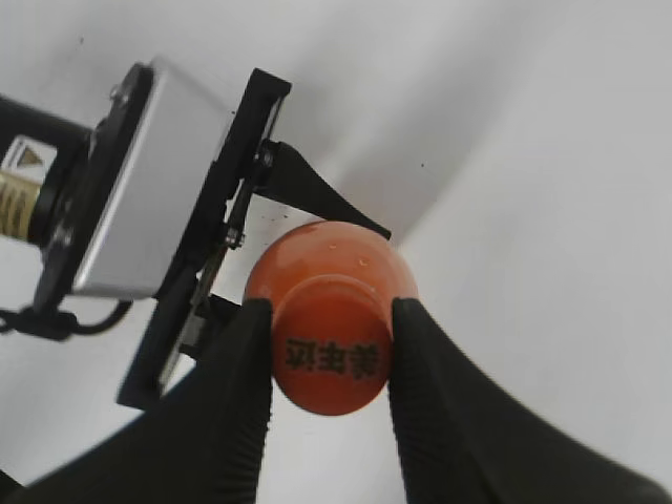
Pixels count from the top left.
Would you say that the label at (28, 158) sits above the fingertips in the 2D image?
yes
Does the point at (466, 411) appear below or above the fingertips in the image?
below
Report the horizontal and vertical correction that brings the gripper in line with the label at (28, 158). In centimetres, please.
11.5 centimeters to the left / 1.7 centimeters up
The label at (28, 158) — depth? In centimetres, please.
~19.9 centimeters
